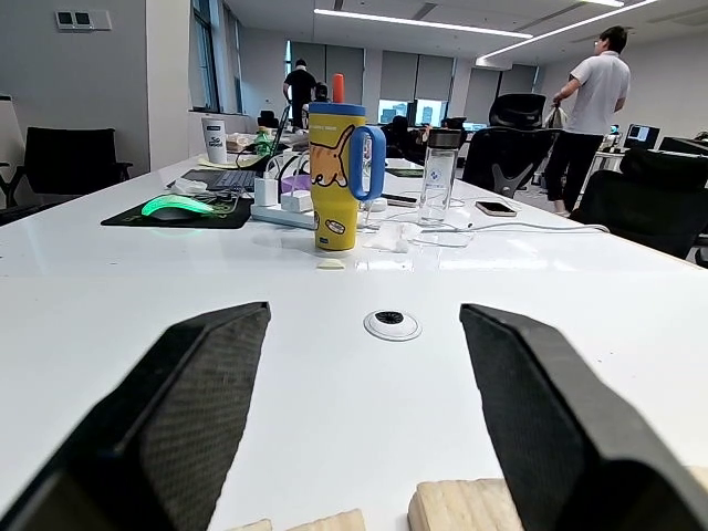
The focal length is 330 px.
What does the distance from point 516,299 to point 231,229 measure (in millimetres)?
486

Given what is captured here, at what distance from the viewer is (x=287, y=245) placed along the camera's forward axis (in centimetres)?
55.8

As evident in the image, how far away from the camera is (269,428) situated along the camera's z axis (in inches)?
8.58

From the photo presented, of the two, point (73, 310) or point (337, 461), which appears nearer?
point (337, 461)

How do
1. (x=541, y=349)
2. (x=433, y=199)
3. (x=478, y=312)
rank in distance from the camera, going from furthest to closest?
(x=433, y=199)
(x=478, y=312)
(x=541, y=349)

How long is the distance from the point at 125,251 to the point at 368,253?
355 millimetres

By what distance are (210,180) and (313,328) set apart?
2.886 feet

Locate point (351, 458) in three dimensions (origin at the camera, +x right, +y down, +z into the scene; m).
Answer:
(-0.006, 0.102, 0.202)

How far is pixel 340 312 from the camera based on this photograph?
359 millimetres

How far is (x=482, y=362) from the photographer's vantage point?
0.09 m

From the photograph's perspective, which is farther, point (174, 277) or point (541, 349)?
point (174, 277)

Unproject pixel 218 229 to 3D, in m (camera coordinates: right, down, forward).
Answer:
(-0.257, -0.108, 0.605)

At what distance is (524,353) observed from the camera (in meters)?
0.07

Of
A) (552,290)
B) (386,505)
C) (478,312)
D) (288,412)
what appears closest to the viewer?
(478,312)

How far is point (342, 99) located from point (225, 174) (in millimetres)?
812

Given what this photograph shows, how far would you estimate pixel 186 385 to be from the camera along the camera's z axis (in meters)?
0.06

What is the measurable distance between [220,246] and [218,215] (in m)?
0.19

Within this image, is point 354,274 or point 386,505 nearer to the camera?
point 386,505

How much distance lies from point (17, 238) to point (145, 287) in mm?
304

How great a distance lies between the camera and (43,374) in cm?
25.0

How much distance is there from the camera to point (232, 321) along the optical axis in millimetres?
77

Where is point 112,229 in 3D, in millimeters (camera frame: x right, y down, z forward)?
(-419, -101, 566)

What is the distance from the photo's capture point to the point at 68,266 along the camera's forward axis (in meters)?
0.42
